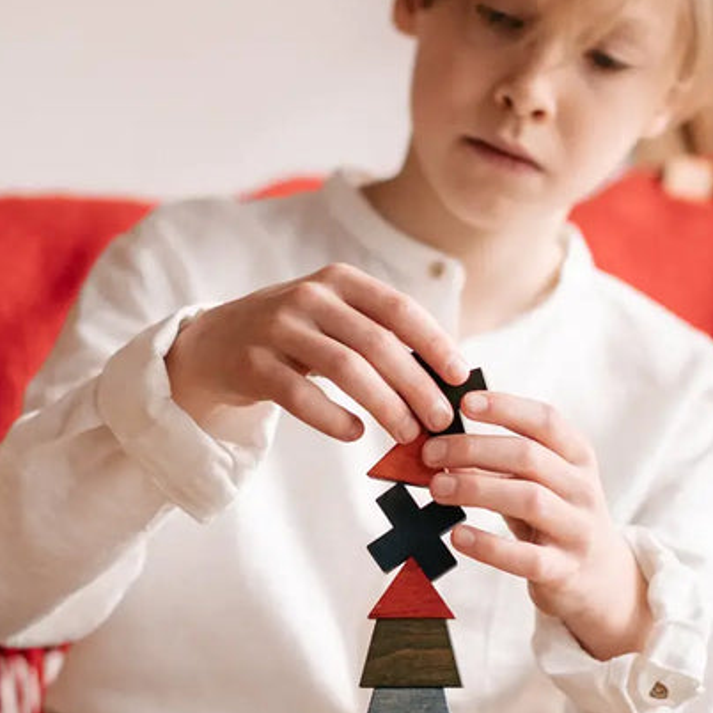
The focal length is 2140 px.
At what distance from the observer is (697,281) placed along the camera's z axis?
167cm

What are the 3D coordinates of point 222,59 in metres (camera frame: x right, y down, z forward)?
(-0.17, -0.38, 2.76)

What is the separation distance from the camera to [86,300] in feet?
4.30

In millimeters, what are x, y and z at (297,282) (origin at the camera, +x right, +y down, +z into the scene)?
(-27, -33, 984)

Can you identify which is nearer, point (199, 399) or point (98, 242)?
point (199, 399)

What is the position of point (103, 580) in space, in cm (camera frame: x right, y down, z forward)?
(-14, 12, 117)

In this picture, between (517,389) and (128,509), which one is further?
(517,389)

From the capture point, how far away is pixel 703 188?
1793mm

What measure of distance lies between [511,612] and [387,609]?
1.11 ft

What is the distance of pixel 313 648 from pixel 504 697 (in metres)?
0.12

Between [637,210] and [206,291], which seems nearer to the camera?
[206,291]

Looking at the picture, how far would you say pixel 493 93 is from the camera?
4.04ft

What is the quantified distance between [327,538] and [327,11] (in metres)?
1.61

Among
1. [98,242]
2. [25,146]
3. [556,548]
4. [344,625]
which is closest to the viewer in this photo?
[556,548]

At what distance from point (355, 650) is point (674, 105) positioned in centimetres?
40

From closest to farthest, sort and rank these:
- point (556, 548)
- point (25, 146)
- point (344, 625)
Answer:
point (556, 548) → point (344, 625) → point (25, 146)

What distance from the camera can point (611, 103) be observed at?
1255 millimetres

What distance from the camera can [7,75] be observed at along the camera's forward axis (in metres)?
2.74

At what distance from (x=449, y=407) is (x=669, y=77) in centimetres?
43

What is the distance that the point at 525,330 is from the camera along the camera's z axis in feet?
4.37

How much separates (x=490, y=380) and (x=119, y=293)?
0.23 metres

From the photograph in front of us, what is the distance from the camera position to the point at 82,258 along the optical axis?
165cm

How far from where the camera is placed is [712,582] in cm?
125
